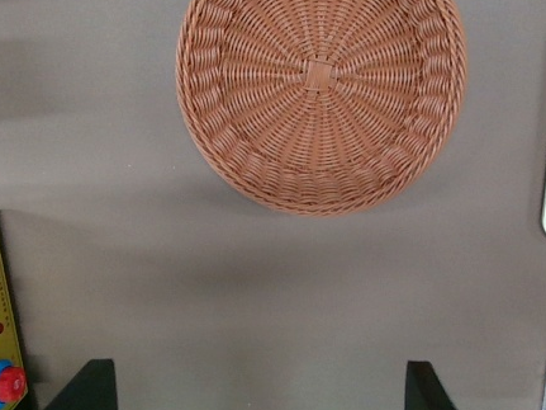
Where in the image can you see the basket? -> x=323, y=62
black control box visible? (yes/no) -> no
